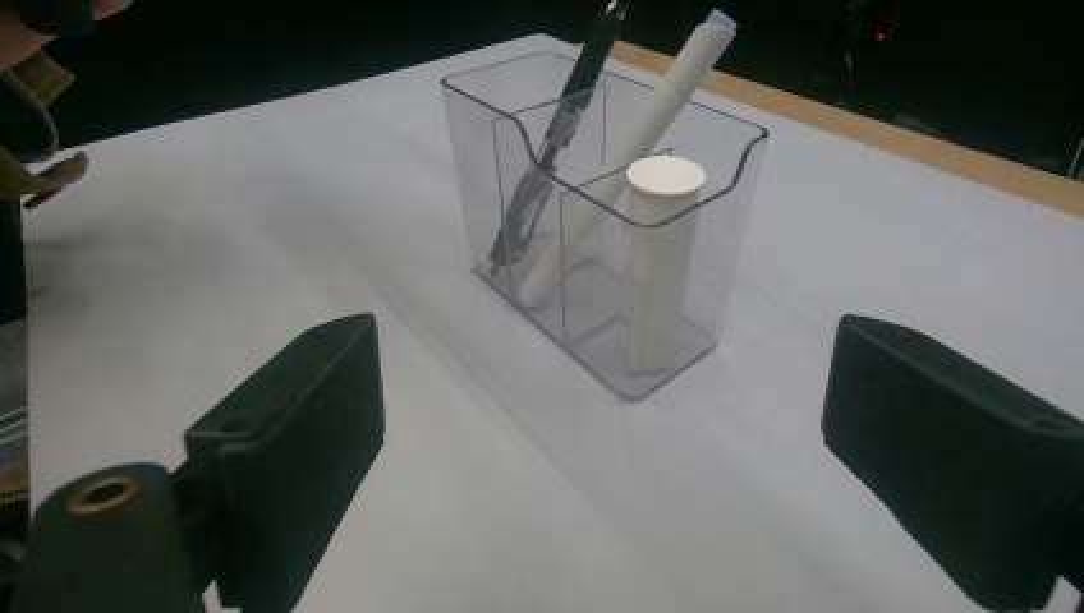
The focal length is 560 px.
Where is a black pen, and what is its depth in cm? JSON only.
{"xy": [533, 190], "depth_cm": 21.2}
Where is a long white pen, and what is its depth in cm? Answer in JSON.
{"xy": [712, 34], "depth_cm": 18.9}
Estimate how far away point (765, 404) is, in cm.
22.6
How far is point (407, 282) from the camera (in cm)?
29.7
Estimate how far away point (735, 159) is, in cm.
20.3
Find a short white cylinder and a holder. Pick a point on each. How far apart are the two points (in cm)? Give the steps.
Short white cylinder: at (668, 177), depth: about 18.8 cm
Holder: at (576, 310), depth: about 22.8 cm
Gap across the image: about 5.4 cm
Depth gap = 22.8 - 18.8 = 4.0 cm
Total distance = sqrt(gap across the image^2 + depth gap^2) = sqrt(5.4^2 + 4.0^2) = 6.7 cm
